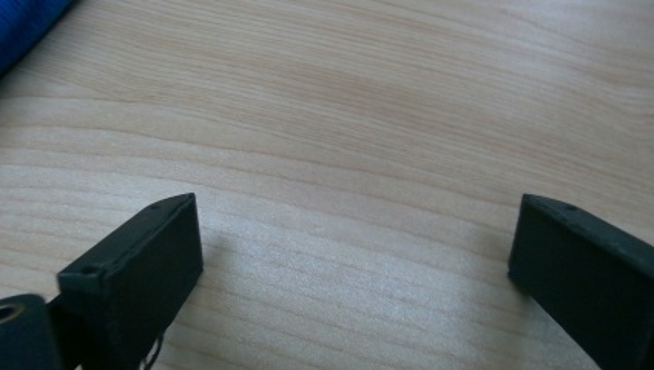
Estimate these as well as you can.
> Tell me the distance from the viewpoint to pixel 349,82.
I'd say 131 millimeters.
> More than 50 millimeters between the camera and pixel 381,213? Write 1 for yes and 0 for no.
1
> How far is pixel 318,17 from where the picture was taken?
It's 149 millimeters away.
